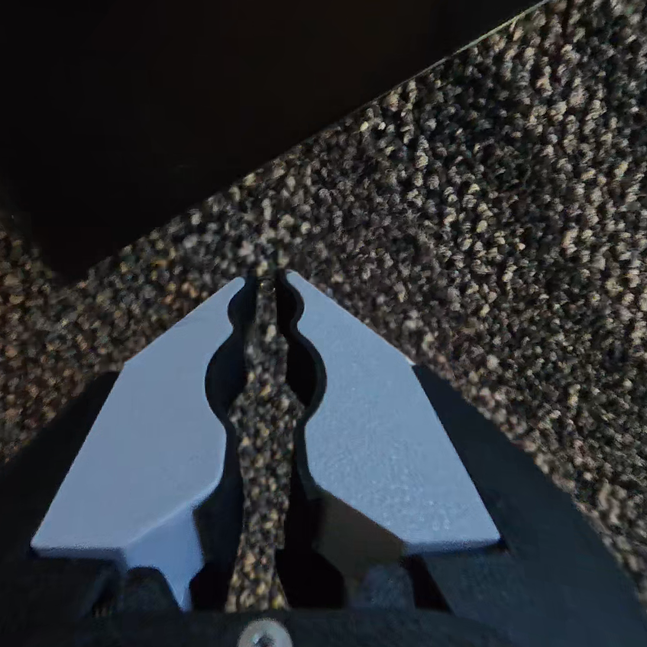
1. Pick the nearer of the carpet @ (565, 242) and the point at (149, 384).
the point at (149, 384)
2. What's the distance from my viewpoint to the point at (501, 327)? Roughly is fine.
around 18 cm
3. How far is it from the carpet @ (565, 242) over to the point at (429, 244)? Roughly is fine.
around 5 cm
4. Could you work out the distance between the point at (501, 327) and the point at (643, 3)? Roughly is fine.
around 11 cm
5. Can you tell how far the point at (391, 12) is from the camera? Roughly is fine.
around 13 cm
6. Quick one: how much further out is the point at (237, 559) than the point at (179, 100)? Roughly is fine.
around 6 cm
